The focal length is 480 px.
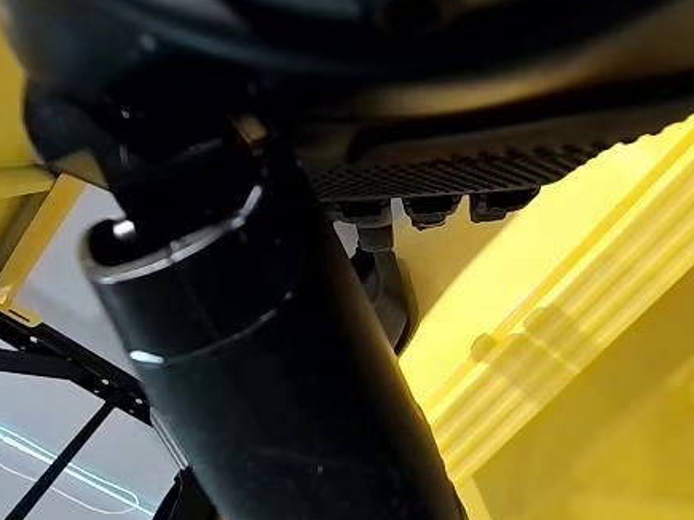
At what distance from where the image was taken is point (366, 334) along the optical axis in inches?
2.76

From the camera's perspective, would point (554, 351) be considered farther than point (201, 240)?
Yes

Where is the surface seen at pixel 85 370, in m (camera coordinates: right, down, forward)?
(-0.393, 0.168, 0.733)

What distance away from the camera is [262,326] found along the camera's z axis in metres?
0.061

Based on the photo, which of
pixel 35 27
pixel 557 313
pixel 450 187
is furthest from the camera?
pixel 557 313

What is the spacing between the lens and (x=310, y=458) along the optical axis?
6.6cm

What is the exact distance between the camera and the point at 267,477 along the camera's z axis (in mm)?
66

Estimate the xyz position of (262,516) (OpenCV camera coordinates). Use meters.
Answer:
(-0.013, 0.038, 0.068)

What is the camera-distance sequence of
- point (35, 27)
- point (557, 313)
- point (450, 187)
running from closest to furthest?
point (35, 27) < point (450, 187) < point (557, 313)

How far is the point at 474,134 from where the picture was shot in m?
0.066

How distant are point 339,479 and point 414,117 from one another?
5.1 cm

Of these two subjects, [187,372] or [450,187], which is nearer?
[187,372]

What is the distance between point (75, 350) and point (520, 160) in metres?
0.793

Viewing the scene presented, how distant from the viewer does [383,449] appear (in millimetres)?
70

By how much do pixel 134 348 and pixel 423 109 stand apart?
0.048 metres

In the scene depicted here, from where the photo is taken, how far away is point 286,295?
2.43 inches

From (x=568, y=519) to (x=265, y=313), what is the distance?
0.633 m

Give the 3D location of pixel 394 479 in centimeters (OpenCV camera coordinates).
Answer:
(0.8, 3.4, 7.1)

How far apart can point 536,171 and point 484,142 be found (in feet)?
0.052

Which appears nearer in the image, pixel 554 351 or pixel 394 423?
pixel 394 423

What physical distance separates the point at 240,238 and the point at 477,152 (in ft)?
0.120

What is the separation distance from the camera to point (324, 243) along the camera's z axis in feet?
0.217

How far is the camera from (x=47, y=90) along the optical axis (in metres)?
0.059
